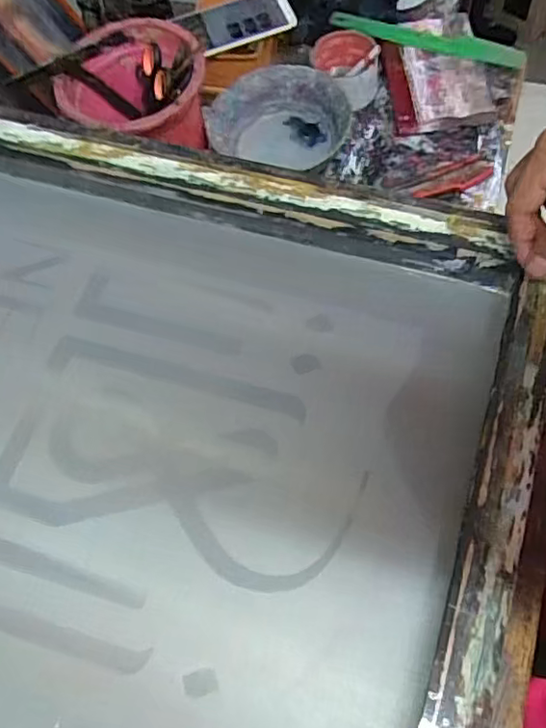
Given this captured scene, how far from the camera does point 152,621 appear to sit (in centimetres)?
37.7

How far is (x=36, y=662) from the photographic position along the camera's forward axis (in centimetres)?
37.5

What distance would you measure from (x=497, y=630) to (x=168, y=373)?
11.33 inches

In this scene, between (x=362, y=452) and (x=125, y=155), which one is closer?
(x=362, y=452)

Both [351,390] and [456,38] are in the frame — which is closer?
[351,390]

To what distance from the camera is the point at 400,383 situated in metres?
0.434

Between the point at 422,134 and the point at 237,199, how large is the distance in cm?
35.0

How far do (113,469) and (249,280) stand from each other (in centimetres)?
17.8

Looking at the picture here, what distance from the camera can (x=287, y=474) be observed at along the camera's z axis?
410mm

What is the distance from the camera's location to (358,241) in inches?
18.06

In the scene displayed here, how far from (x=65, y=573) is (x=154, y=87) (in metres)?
0.489

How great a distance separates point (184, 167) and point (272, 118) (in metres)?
0.289

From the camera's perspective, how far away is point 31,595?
1.288 feet

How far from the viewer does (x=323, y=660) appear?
35.9 cm

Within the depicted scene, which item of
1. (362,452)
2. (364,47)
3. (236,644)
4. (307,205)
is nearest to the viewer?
(236,644)

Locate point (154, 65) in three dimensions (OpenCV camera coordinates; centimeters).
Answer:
(-11.8, -30.2, 63.2)

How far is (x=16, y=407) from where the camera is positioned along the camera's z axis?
17.99 inches

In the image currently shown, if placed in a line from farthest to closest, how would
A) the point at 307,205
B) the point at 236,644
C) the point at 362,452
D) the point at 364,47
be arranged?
the point at 364,47, the point at 307,205, the point at 362,452, the point at 236,644

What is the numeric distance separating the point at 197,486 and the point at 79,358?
0.477 ft

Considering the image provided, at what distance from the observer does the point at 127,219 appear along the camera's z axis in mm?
518

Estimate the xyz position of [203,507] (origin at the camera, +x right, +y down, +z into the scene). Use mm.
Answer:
(-47, 101, 404)

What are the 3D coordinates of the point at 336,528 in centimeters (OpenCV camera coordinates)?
(4.4, 11.3, 39.1)

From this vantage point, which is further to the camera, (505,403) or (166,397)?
(166,397)
